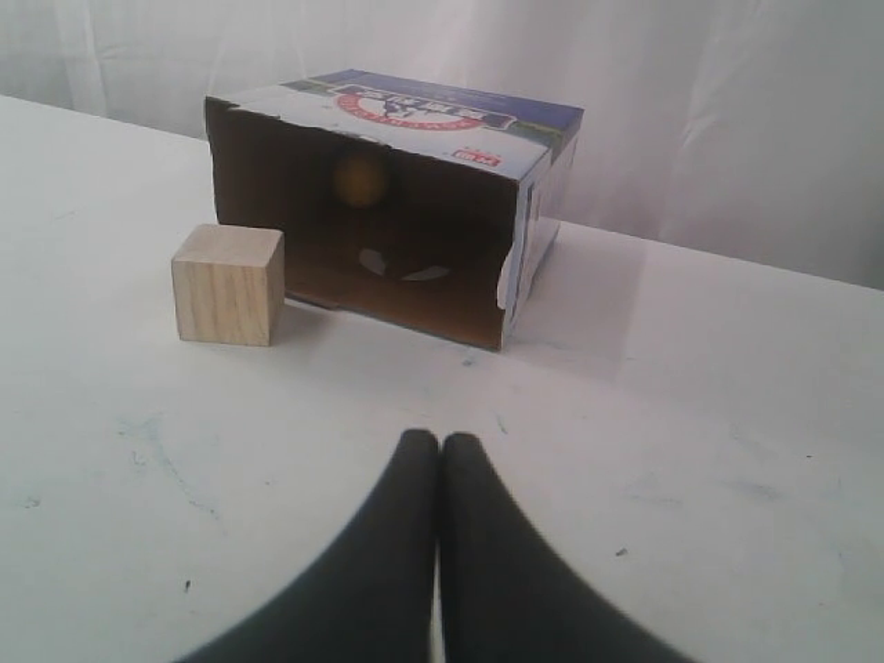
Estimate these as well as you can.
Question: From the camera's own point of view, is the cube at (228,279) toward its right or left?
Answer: left

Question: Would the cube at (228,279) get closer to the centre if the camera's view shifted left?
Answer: yes

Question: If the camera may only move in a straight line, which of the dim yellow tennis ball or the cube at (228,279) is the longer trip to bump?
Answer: the dim yellow tennis ball

